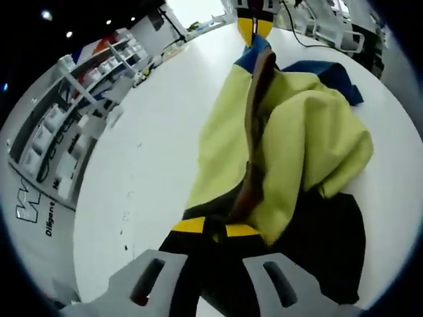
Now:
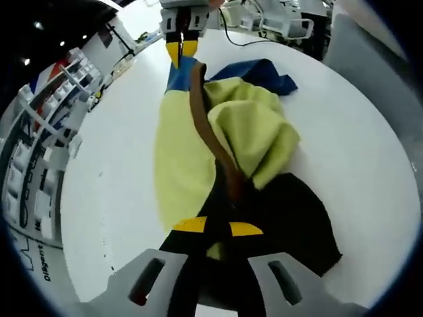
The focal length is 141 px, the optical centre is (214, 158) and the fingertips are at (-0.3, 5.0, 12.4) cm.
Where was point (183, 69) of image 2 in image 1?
[255, 49]
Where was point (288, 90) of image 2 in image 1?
[356, 102]
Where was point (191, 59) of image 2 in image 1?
[264, 41]
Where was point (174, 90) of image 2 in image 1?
[243, 68]
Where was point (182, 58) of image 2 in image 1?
[255, 37]
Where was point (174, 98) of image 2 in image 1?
[241, 77]
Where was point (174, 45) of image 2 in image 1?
[248, 22]
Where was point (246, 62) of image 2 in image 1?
[319, 62]
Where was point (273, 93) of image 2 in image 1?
[346, 100]
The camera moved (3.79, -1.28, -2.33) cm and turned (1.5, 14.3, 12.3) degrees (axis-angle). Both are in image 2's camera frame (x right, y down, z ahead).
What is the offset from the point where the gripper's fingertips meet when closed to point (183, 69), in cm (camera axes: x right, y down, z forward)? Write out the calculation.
Same point in image 1: (255, 49)
Lens distortion: too large to triangulate
Depth by eye ≈ 16.4 cm
Right of the camera ≈ -4.3 cm
Down from the camera ≈ -12.5 cm
Offset = (right, down, depth) - fingertips = (-4.3, -12.5, 16.4) - (-0.3, 5.0, 12.4) = (-4.0, -17.5, 4.0) cm
Between the fingers? no
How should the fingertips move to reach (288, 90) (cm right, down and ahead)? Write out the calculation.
Same point in image 1: (356, 102)
Lens distortion: too large to triangulate
Depth by eye ≈ 17.9 cm
Right of the camera ≈ 11.7 cm
Down from the camera ≈ -10.6 cm
Offset = (right, down, depth) - fingertips = (11.7, -10.6, 17.9) - (-0.3, 5.0, 12.4) = (12.0, -15.6, 5.5) cm
Between the fingers? no
